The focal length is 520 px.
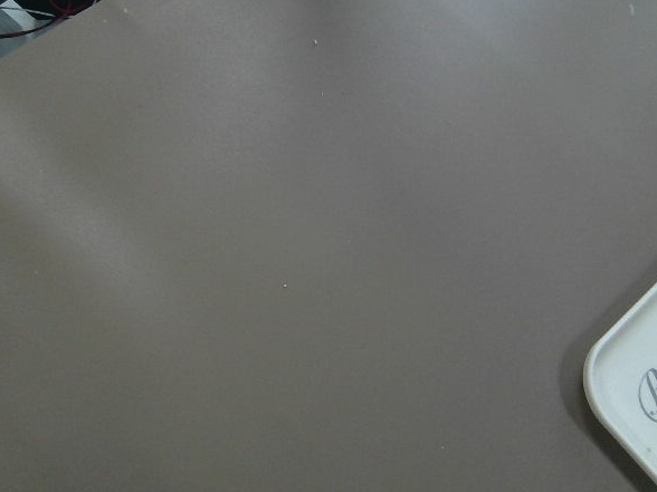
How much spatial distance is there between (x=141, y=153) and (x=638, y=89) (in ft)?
1.216

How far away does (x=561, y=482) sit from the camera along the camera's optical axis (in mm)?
295

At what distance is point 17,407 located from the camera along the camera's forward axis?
28.5 centimetres

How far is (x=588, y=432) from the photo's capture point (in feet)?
1.004

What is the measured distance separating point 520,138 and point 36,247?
12.94 inches

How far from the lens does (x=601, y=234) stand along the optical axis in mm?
351

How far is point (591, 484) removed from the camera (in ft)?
0.971

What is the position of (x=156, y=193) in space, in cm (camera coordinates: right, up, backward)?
(-11.0, 3.4, -33.4)

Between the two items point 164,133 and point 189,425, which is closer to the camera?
point 189,425

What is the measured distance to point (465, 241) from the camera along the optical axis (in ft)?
1.120

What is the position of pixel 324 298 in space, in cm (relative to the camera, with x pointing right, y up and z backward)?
(-0.2, -3.2, -32.1)

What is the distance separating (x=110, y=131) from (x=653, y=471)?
39.2 cm

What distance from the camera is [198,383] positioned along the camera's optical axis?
29.7 centimetres

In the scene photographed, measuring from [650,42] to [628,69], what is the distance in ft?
0.124

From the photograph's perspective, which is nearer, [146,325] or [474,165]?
[146,325]

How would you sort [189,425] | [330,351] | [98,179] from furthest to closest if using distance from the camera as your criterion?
[98,179] > [330,351] > [189,425]

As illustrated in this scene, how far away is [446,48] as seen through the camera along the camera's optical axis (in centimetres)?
39.4

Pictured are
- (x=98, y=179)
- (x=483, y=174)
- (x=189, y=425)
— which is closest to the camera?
(x=189, y=425)

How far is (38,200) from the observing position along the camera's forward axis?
32.6 cm

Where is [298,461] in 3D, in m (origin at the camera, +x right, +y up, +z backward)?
(-0.016, -0.119, -0.288)

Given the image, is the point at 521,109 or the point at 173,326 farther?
the point at 521,109

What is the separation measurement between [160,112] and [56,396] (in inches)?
7.49

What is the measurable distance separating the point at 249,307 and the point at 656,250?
275mm
